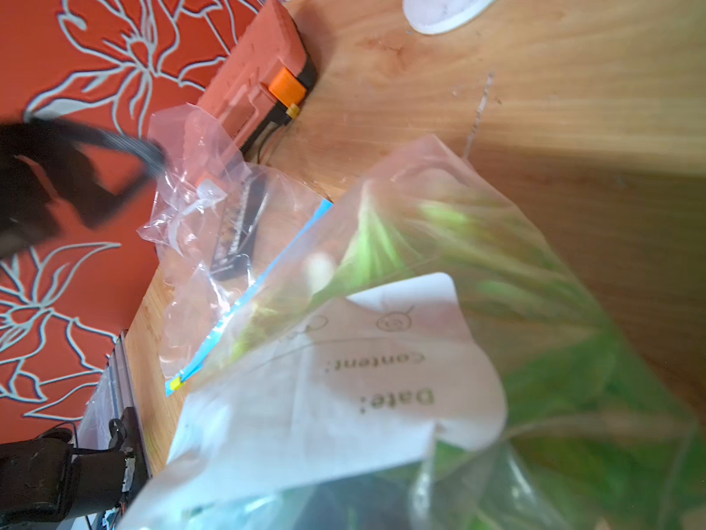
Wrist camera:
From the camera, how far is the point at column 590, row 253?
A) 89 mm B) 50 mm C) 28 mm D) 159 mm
D)
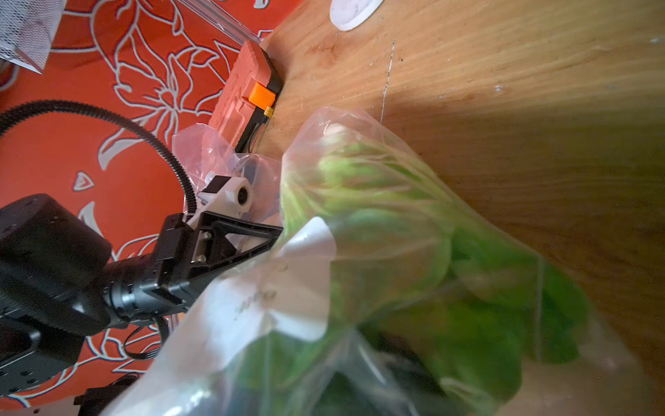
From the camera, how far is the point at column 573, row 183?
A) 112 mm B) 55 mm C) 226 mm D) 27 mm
A)
